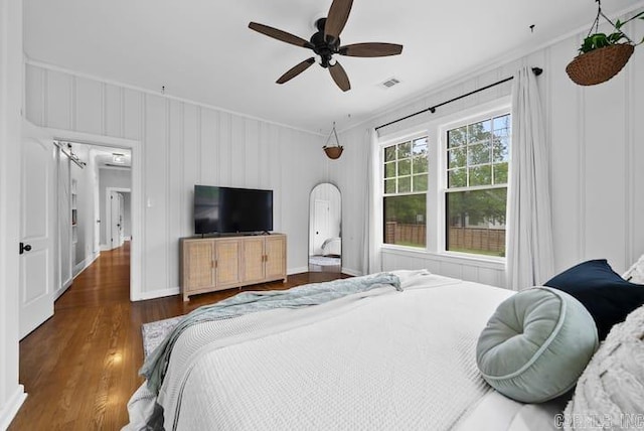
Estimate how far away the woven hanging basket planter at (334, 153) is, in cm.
421.5
